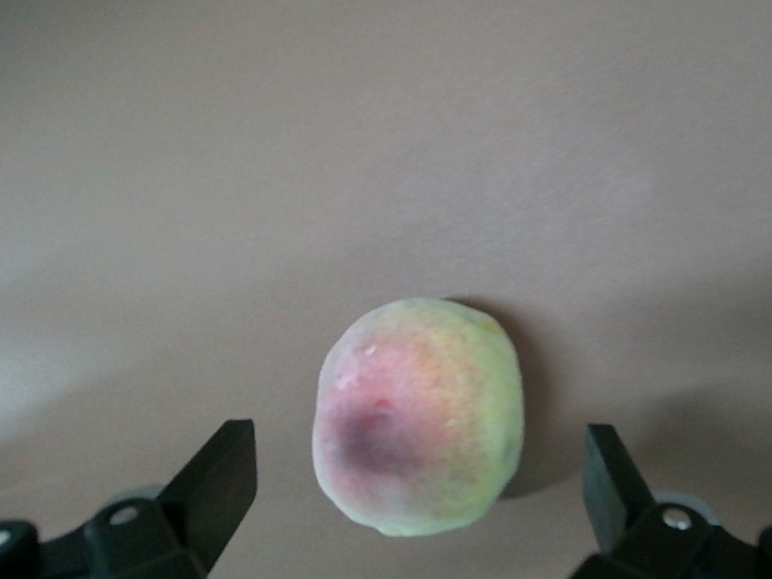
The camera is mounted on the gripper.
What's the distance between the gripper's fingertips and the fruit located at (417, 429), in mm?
3 mm

